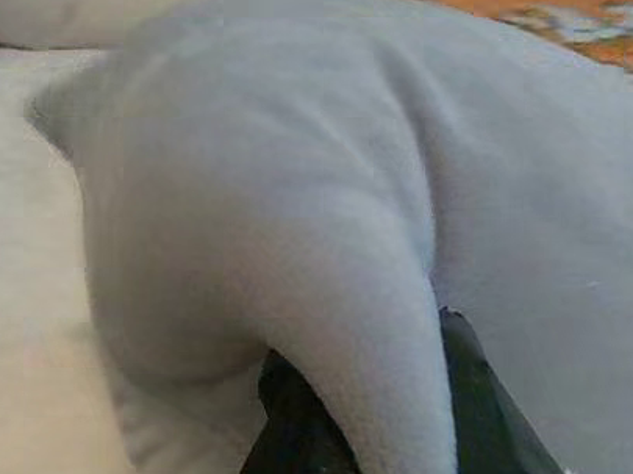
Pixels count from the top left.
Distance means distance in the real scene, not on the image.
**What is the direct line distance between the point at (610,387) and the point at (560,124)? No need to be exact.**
My estimate is 0.06 m.

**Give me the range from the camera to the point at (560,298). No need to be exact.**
Its depth is about 0.11 m.

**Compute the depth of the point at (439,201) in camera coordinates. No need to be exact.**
I'd estimate 0.11 m.

